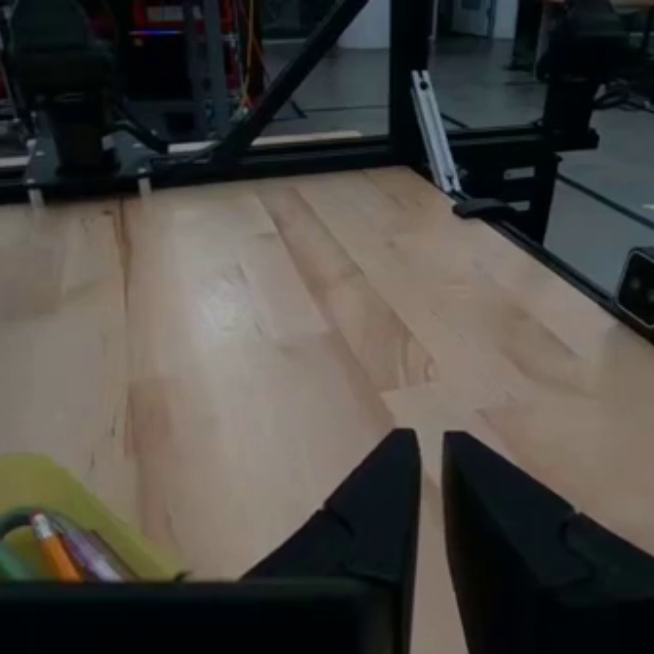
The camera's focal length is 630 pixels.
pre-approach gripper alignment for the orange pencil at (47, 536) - Left: 6 in and down: 4 in
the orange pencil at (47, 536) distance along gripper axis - 4 in
